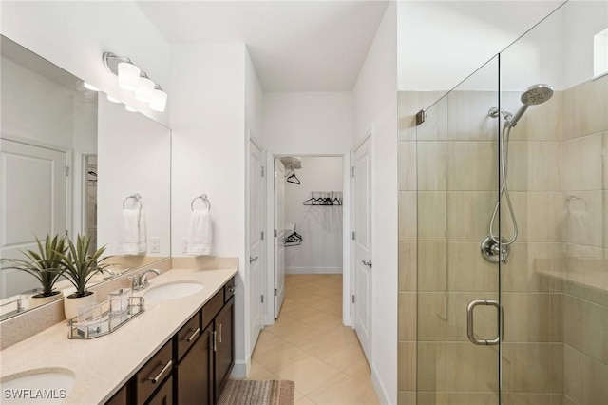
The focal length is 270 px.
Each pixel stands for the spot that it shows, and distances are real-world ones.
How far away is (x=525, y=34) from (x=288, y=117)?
226cm

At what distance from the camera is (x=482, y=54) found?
1.68m

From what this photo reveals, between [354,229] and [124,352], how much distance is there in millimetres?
2307

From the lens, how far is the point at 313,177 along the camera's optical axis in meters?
5.50

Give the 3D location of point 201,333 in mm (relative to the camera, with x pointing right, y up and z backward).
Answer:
(-584, -747, -1521)

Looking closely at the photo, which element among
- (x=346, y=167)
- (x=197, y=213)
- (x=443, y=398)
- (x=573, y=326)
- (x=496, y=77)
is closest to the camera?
(x=573, y=326)

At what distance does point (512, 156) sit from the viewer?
124 cm

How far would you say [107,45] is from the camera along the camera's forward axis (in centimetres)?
159

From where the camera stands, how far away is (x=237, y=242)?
2.16 m

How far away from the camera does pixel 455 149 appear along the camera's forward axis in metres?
1.49

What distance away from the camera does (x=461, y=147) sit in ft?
4.79

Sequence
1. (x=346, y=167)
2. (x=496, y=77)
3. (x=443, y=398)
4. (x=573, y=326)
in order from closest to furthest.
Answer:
1. (x=573, y=326)
2. (x=496, y=77)
3. (x=443, y=398)
4. (x=346, y=167)

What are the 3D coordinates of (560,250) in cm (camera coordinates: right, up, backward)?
(104, -20, -108)

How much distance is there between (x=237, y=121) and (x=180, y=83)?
59 centimetres

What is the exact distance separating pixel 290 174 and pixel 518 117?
175 inches

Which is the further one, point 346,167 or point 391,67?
point 346,167

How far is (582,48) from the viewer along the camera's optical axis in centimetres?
101

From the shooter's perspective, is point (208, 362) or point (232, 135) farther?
point (232, 135)

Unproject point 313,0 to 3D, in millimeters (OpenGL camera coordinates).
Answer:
(58, 1302, -1715)

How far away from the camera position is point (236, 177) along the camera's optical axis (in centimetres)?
217

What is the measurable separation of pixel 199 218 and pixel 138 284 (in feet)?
1.98

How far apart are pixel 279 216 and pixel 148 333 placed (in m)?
2.34

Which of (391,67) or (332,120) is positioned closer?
(391,67)
